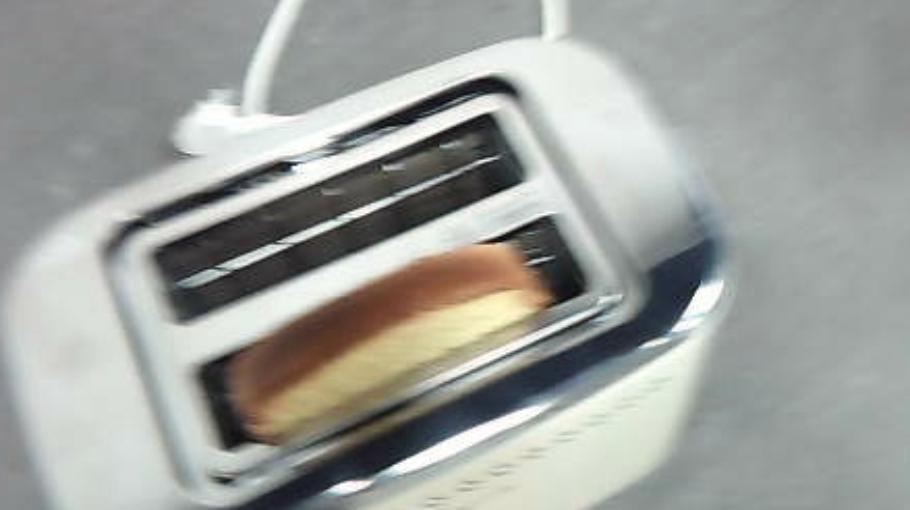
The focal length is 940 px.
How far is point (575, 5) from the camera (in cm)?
61.2
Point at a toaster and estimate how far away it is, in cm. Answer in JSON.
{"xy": [523, 142], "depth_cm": 35.6}
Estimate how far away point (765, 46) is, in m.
0.601
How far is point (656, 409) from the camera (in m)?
0.382
